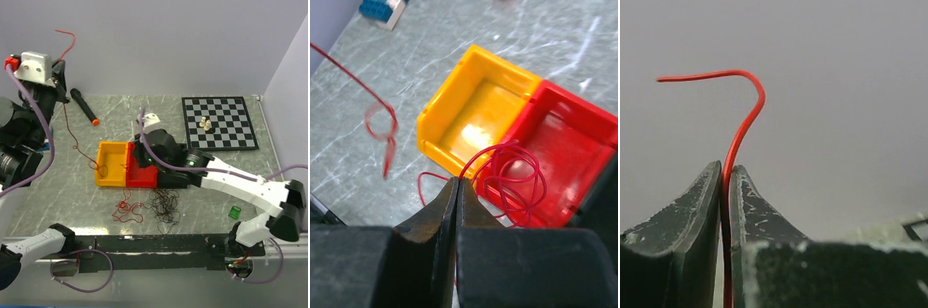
the surface at (678, 95)–the surface at (692, 208) distance (mm): 538
sensor-to-surface at (678, 95) distance (mm): 602
measured depth of the surface at (843, 178) (mm): 785
